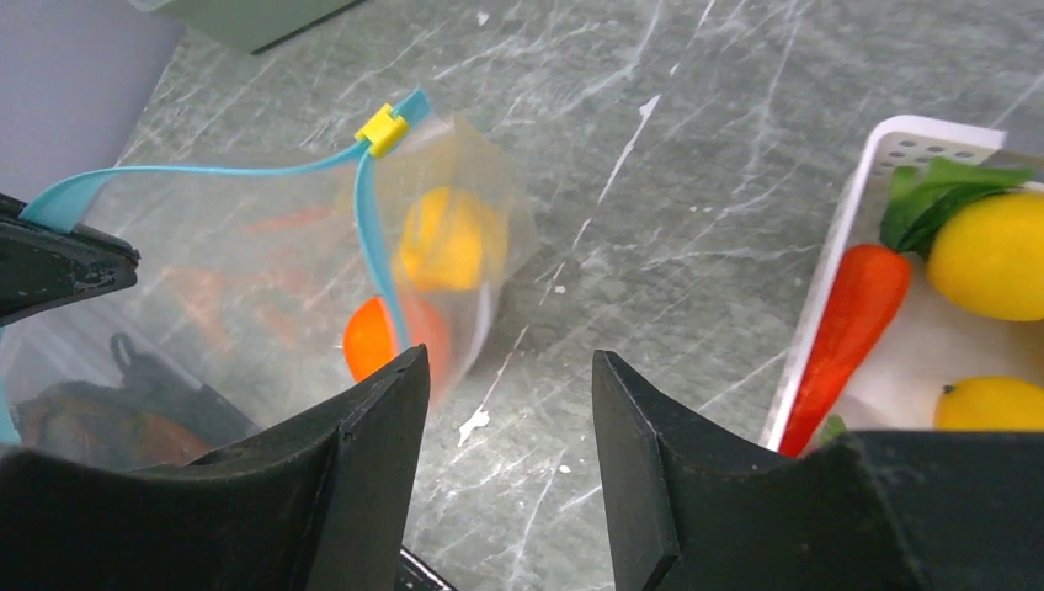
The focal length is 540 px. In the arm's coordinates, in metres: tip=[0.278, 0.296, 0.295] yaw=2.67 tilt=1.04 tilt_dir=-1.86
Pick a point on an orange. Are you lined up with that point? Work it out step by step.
Orange: pixel (371, 347)
Where the gripper would land, going straight down: (630, 365)
Gap right in the image ~ -0.171 m
Gap up in the image ~ 0.012 m
Image right, in the arm's axes = (cos(yaw), sin(yaw)) = (cos(2.67), sin(2.67)) = (-0.891, 0.454)
Image up, in the arm's axes = (-sin(yaw), cos(yaw)) = (-0.454, -0.891)
Move = gap right * image right + gap up * image up = -0.171 * (-0.891, 0.454) + 0.012 * (-0.454, -0.891) = (0.147, -0.088) m
Target = tip + move = (0.278, 0.296) + (0.147, -0.088) = (0.425, 0.208) m
Distance to move = sqrt(0.147**2 + (-0.088)**2) = 0.171 m
Lined up (within 0.02 m)? 0.171 >= 0.02, so no
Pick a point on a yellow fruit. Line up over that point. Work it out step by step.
Yellow fruit: pixel (987, 249)
Where the gripper would land, going straight down: (630, 365)
Gap right in the image ~ 0.215 m
Gap up in the image ~ 0.066 m
Image right, in the arm's axes = (cos(yaw), sin(yaw)) = (cos(2.67), sin(2.67)) = (-0.891, 0.454)
Image up, in the arm's axes = (-sin(yaw), cos(yaw)) = (-0.454, -0.891)
Move = gap right * image right + gap up * image up = 0.215 * (-0.891, 0.454) + 0.066 * (-0.454, -0.891) = (-0.222, 0.039) m
Target = tip + move = (0.278, 0.296) + (-0.222, 0.039) = (0.056, 0.335) m
Distance to move = sqrt((-0.222)**2 + 0.039**2) = 0.225 m
Lined up before the move (within 0.02 m)? 0.225 >= 0.02, so no
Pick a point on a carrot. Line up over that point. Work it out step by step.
Carrot: pixel (872, 283)
Where the gripper would land, going straight down: (630, 365)
Gap right in the image ~ 0.157 m
Gap up in the image ~ 0.050 m
Image right, in the arm's axes = (cos(yaw), sin(yaw)) = (cos(2.67), sin(2.67)) = (-0.891, 0.454)
Image up, in the arm's axes = (-sin(yaw), cos(yaw)) = (-0.454, -0.891)
Move = gap right * image right + gap up * image up = 0.157 * (-0.891, 0.454) + 0.050 * (-0.454, -0.891) = (-0.163, 0.027) m
Target = tip + move = (0.278, 0.296) + (-0.163, 0.027) = (0.115, 0.323) m
Distance to move = sqrt((-0.163)**2 + 0.027**2) = 0.165 m
Lined up before the move (within 0.02 m)? 0.165 >= 0.02, so no
